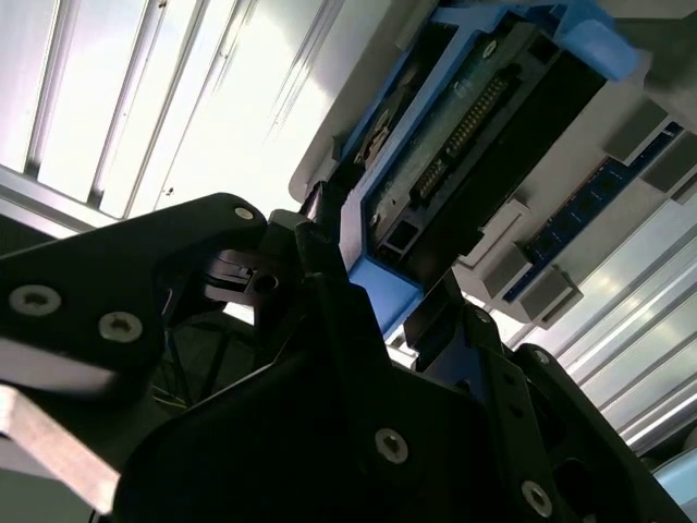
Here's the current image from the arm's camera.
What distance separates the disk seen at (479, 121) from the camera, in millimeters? 107mm.
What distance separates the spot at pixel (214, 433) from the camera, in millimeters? 64mm.
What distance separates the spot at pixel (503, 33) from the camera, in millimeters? 110mm.
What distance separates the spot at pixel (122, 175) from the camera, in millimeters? 273mm.
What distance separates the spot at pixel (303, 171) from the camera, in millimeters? 265mm.
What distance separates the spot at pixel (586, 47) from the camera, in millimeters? 87mm.
